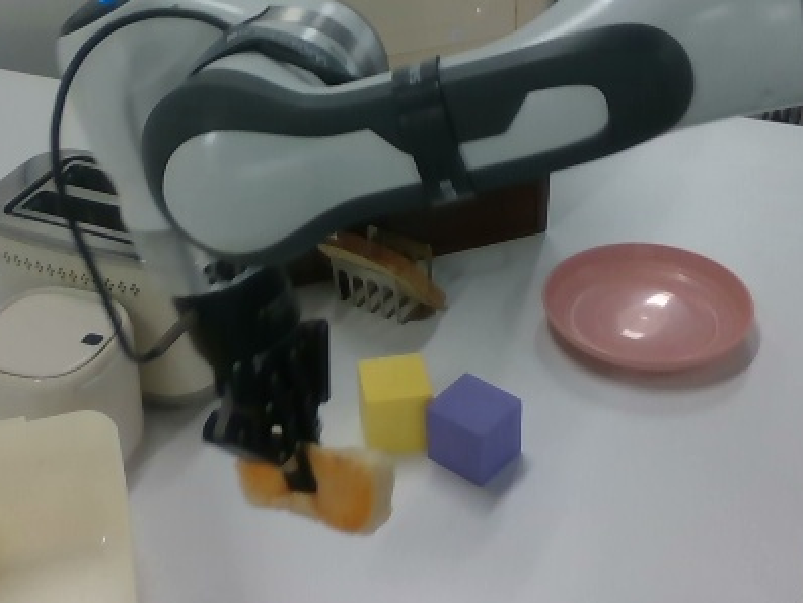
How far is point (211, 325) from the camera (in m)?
0.75
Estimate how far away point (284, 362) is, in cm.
80.3
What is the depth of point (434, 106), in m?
0.55
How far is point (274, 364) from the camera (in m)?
0.79
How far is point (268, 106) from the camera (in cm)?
57.3
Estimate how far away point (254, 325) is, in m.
0.75
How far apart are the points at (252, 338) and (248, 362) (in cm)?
2.7
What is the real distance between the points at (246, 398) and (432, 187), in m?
0.25
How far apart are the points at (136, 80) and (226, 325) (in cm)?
16.6
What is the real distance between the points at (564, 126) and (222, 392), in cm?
31.9
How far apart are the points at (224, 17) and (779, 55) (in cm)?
28.0
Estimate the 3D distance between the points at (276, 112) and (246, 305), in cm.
20.1
